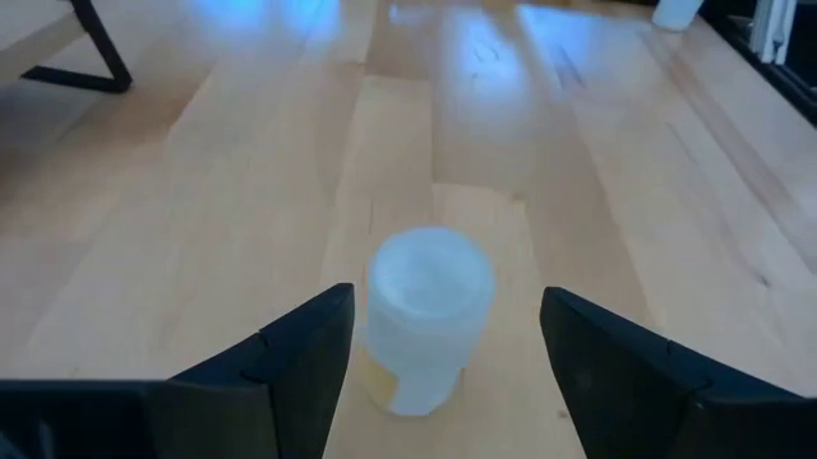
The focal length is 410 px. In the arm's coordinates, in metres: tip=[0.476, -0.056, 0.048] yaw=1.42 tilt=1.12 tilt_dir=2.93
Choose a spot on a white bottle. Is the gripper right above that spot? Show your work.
White bottle: pixel (428, 313)
Going straight down, the gripper lands at: (450, 305)
Error right in the image ≈ -0.008 m
Error up in the image ≈ -0.009 m
Image right, in the arm's axes = (cos(yaw), sin(yaw)) = (cos(1.42), sin(1.42)) = (0.150, 0.989)
Image up, in the arm's axes = (-sin(yaw), cos(yaw)) = (-0.989, 0.150)
Move = error right × image right + error up × image up = -0.008 × (0.150, 0.989) + (-0.009) × (-0.989, 0.150) = (0.008, -0.009) m
New position = tip + move = (0.476, -0.056) + (0.008, -0.009) = (0.484, -0.065) m
Distance to move = √(0.008² + (-0.009)²) = 0.012 m
Lined up (within 0.02 m)? 0.012 < 0.02, so yes
